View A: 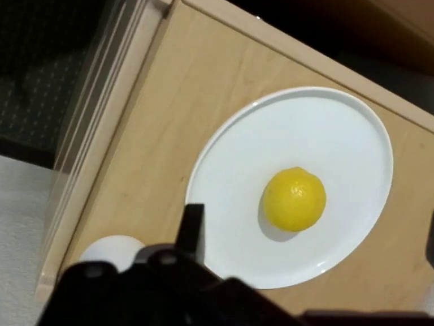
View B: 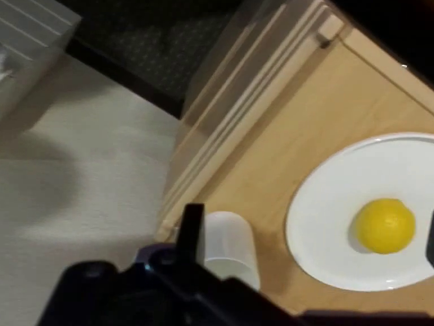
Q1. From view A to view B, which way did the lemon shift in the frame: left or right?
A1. Right

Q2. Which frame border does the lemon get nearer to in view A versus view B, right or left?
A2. Left

